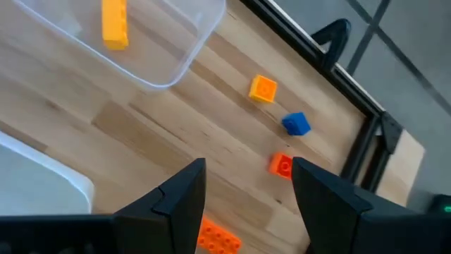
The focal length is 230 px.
To move the yellow-orange block seen at column 115, row 35 closer to the middle of the picture, which way would it have to go, right or left? Right.
With x increasing to the right across the image, is the x-coordinate of the orange block seen at column 263, row 87 less than that of the yellow-orange block seen at column 115, row 35? No.
